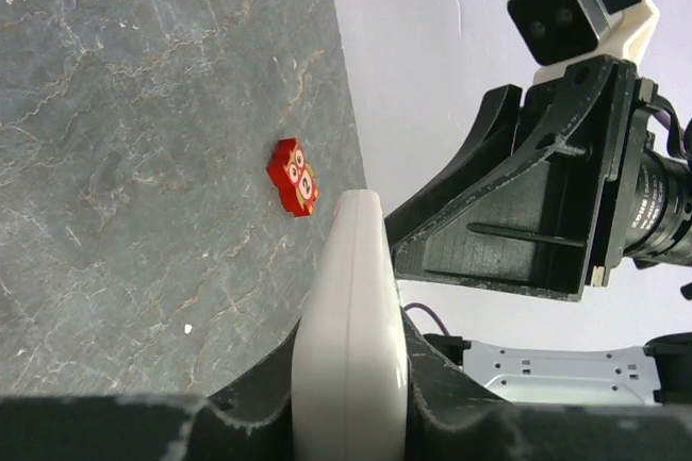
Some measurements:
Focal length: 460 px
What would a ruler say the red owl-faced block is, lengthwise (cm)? approximately 7.6 cm
